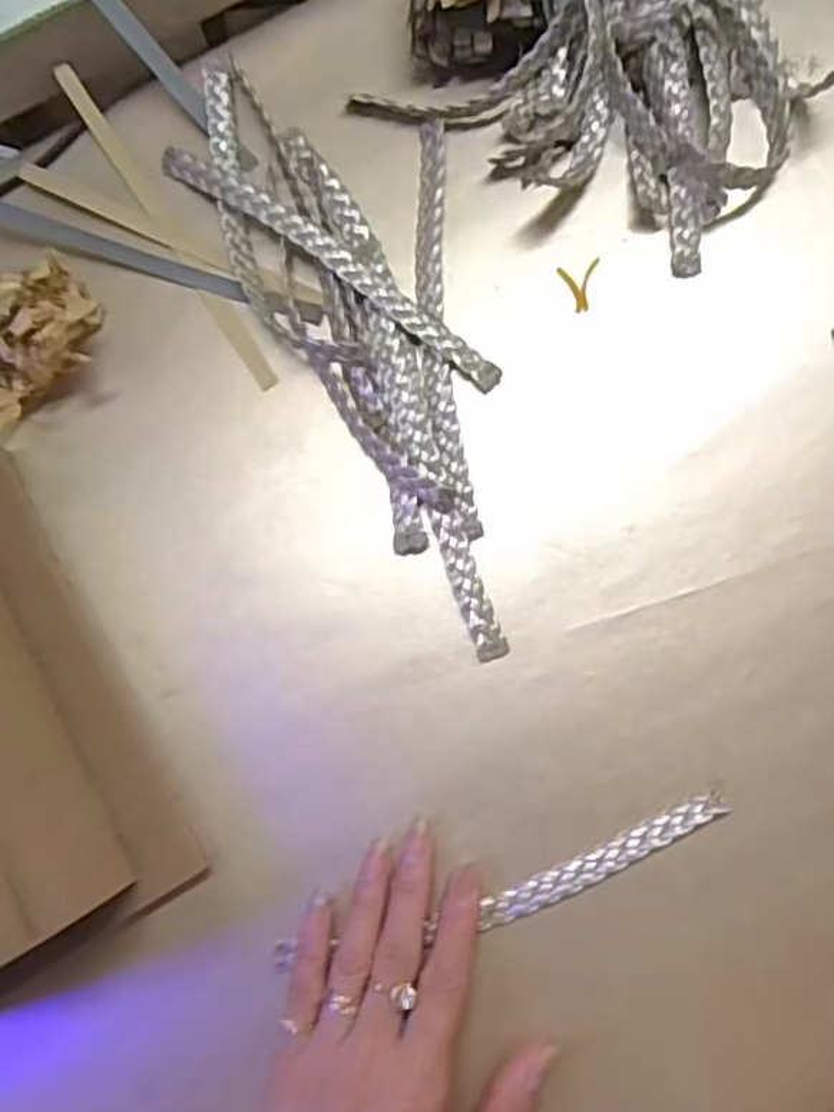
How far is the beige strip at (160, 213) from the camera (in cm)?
38.6
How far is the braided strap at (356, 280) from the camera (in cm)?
37.0
